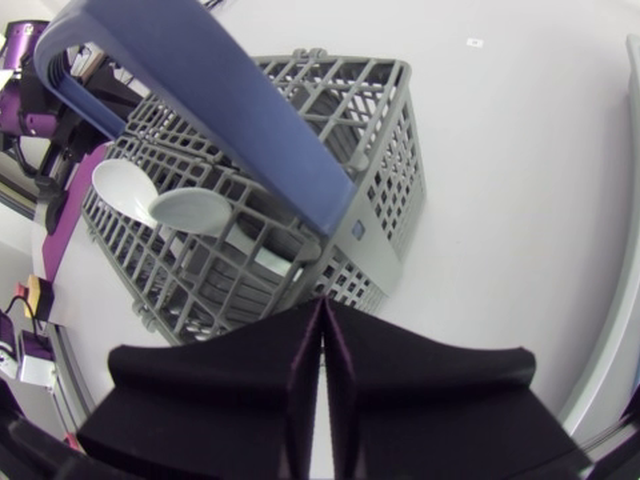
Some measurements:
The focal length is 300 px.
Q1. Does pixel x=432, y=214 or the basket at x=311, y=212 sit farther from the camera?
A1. pixel x=432, y=214

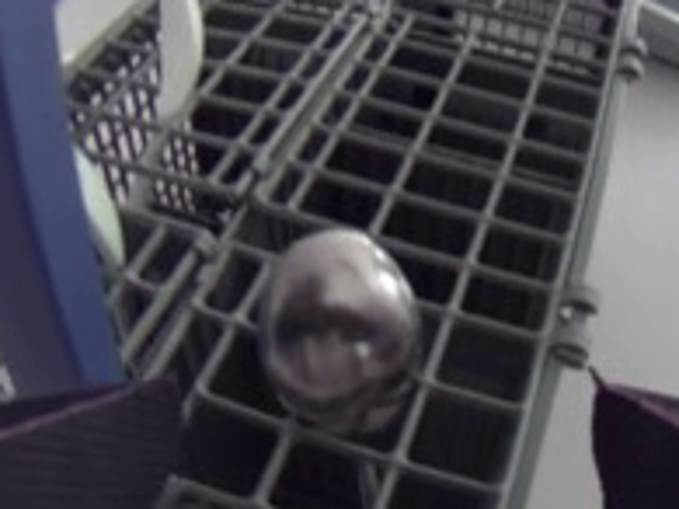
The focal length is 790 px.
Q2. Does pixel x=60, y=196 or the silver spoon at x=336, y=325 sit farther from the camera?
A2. the silver spoon at x=336, y=325

